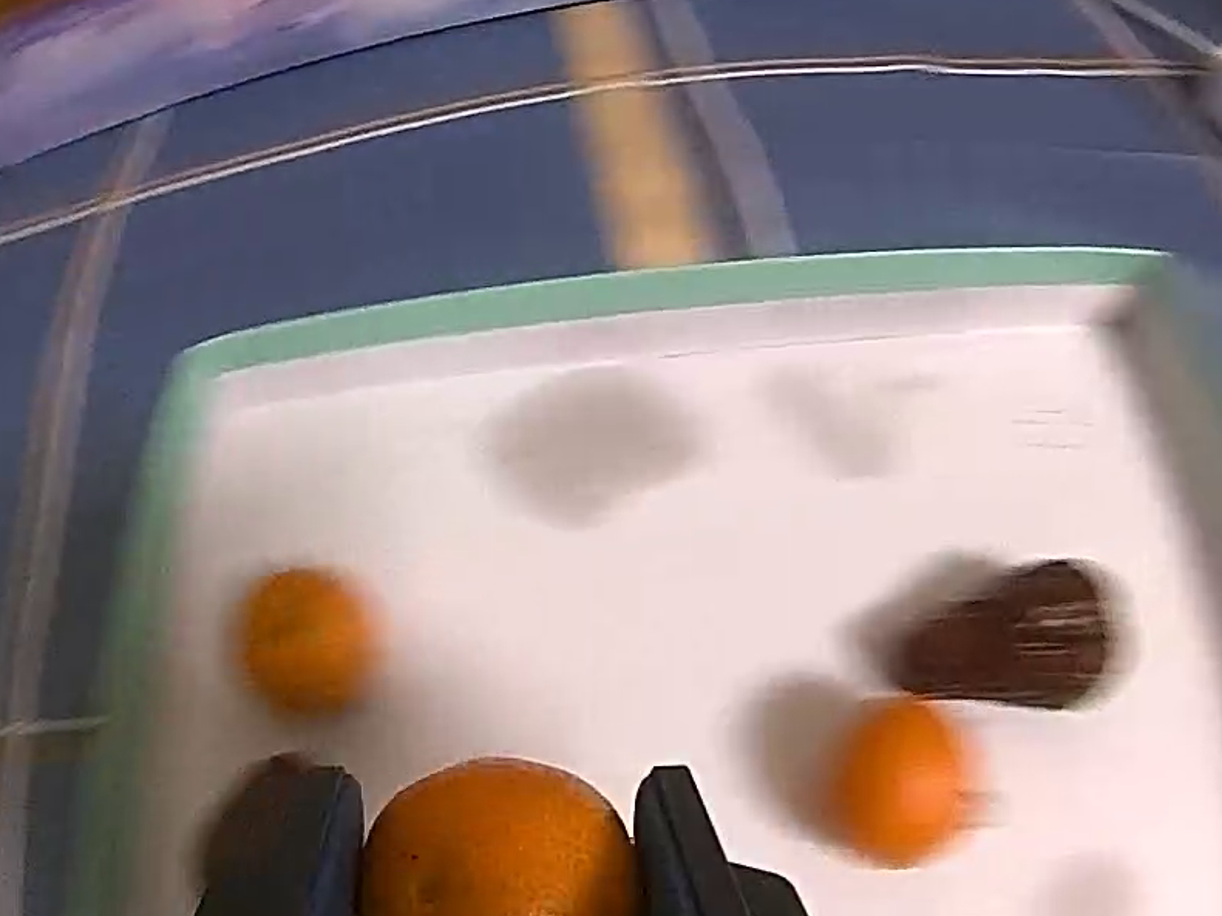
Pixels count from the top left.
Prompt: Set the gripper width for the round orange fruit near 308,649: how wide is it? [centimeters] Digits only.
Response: 3.2

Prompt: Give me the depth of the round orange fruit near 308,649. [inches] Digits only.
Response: 8.2

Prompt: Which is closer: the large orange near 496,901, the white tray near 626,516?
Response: large orange

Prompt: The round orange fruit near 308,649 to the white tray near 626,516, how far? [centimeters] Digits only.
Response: 8.5

